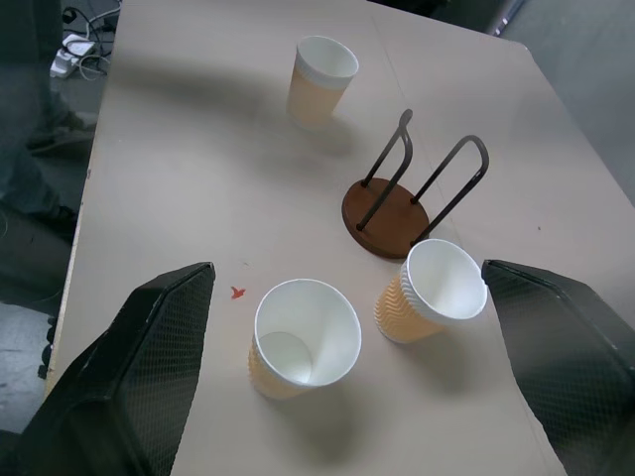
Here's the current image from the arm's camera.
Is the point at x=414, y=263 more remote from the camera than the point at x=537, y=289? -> Yep
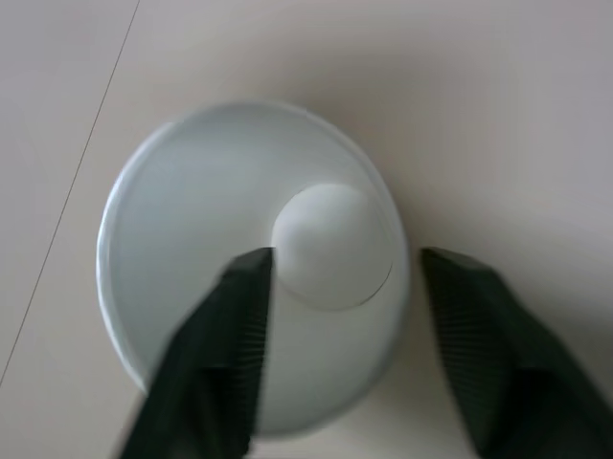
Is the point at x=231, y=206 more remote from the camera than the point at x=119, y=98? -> Nope
